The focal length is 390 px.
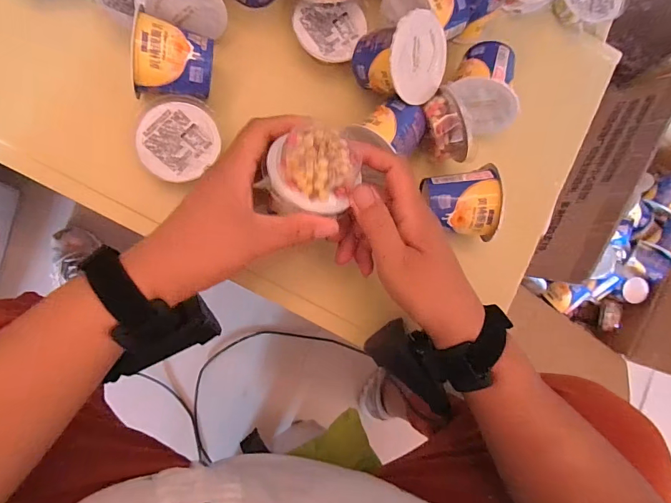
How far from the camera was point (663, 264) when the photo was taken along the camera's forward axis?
2.285 ft

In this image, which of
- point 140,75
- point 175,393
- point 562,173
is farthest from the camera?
point 175,393

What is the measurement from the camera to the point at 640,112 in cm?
63.8

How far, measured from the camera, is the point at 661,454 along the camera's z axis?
0.344 meters

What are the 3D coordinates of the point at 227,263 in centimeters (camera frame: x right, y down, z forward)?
(-6.8, 0.8, 23.9)

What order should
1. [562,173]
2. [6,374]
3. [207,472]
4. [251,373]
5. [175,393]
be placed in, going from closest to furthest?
[6,374]
[207,472]
[562,173]
[175,393]
[251,373]

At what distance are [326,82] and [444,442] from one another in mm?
403

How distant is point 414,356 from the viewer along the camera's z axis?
0.312 metres

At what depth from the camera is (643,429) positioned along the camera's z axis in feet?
1.161

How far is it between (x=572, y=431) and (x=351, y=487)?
0.156 metres

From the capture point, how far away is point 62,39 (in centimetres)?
34.0

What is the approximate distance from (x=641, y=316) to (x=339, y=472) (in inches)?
26.70

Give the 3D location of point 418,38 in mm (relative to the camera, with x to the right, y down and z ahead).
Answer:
(67, -173, 319)

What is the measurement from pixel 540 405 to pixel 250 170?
0.260 metres

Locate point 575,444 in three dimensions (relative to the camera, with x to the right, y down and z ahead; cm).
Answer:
(16.2, 13.1, 26.7)

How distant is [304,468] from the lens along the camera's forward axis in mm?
279

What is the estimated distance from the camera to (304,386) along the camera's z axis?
29.83 inches

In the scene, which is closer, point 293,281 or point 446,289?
point 446,289

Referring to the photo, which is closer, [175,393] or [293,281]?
[293,281]

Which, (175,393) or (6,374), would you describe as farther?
(175,393)

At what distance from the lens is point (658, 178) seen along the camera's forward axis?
0.710 m

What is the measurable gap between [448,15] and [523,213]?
20.6cm

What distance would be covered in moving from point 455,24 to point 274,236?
10.65 inches
